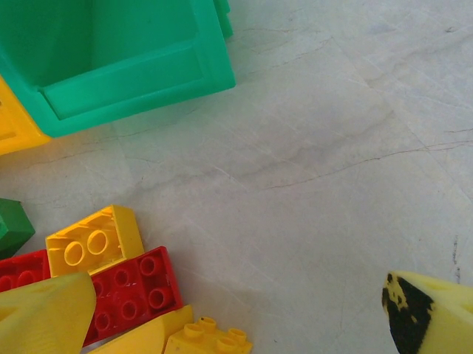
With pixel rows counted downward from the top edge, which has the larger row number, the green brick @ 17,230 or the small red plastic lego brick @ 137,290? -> the small red plastic lego brick
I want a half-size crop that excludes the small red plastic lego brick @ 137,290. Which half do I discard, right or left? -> left
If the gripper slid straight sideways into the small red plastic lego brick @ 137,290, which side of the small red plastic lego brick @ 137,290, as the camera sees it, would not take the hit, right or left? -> left
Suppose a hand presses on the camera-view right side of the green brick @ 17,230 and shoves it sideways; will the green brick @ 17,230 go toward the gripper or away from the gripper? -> away from the gripper
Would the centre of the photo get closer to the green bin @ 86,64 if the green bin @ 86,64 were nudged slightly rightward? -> yes
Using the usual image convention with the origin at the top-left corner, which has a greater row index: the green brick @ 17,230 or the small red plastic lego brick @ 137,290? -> the small red plastic lego brick
